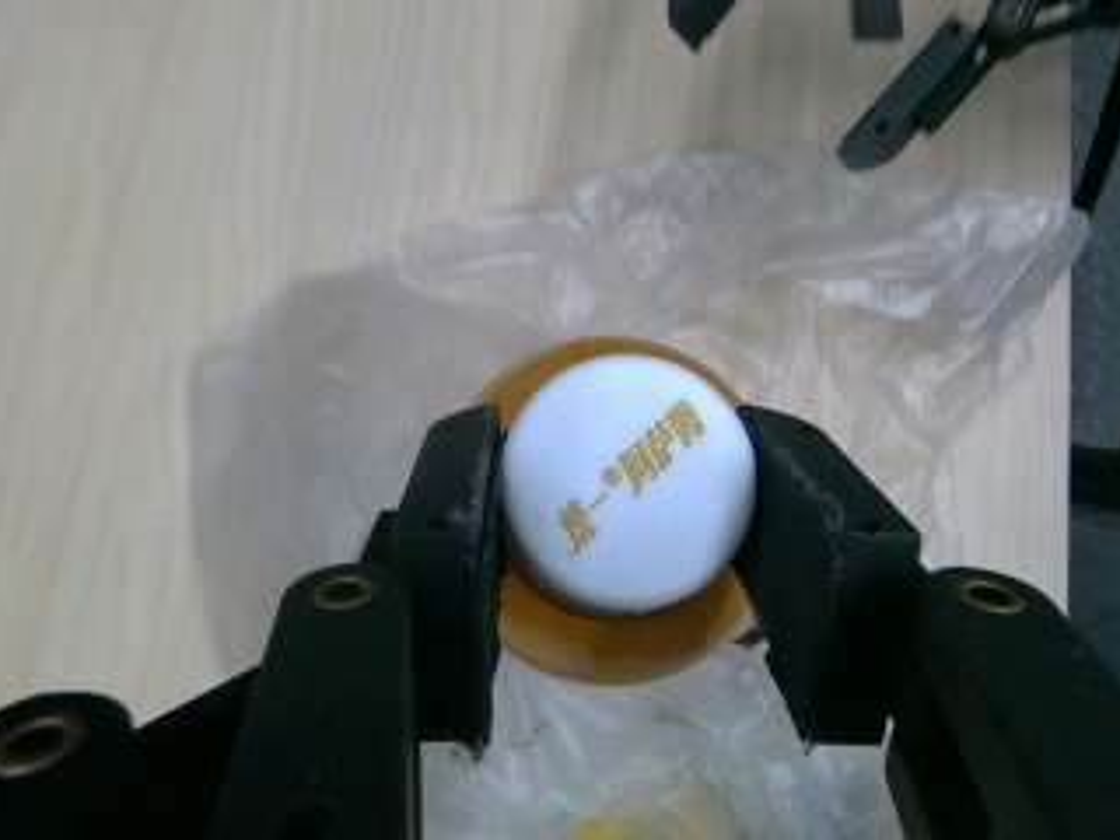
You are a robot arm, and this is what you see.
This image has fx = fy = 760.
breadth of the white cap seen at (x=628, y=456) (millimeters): 30
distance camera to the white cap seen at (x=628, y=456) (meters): 0.09
